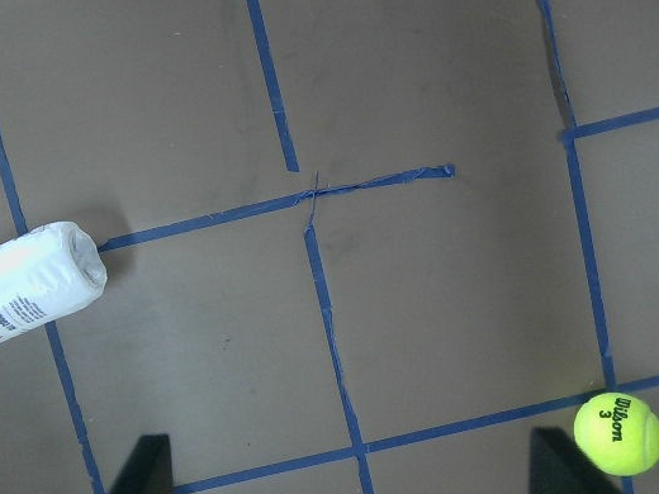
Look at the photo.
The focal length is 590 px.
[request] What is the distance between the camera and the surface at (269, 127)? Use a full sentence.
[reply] In camera coordinates, the surface at (269, 127) has a depth of 50.3 centimetres.
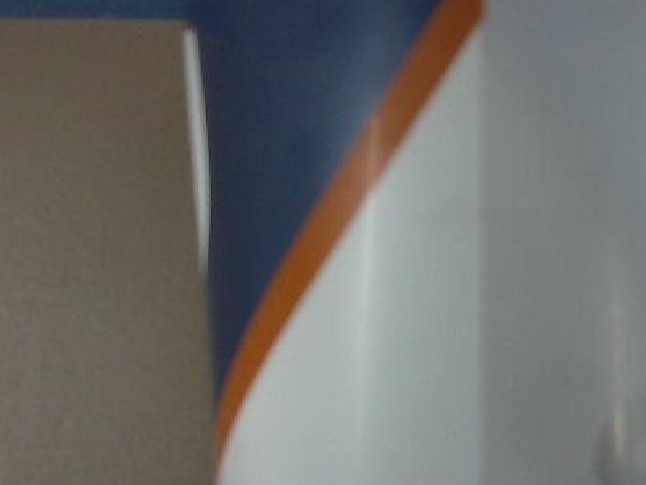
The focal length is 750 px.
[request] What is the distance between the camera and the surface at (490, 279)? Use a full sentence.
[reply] In camera coordinates, the surface at (490, 279) has a depth of 10.2 centimetres.
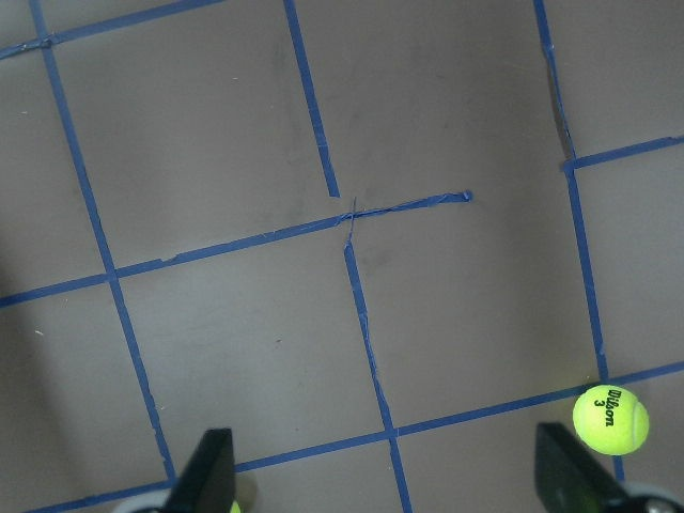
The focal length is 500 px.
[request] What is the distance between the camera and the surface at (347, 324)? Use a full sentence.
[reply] In camera coordinates, the surface at (347, 324) has a depth of 52.5 centimetres.
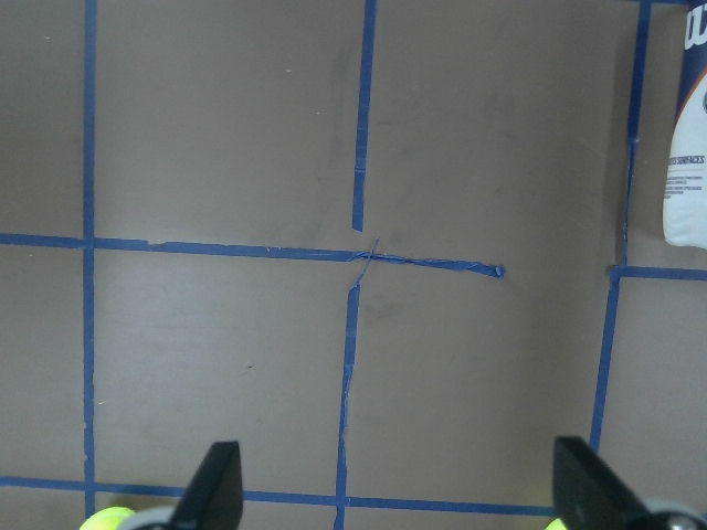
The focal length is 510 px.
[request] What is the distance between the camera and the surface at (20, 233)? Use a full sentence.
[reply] In camera coordinates, the surface at (20, 233) has a depth of 46.8 centimetres.
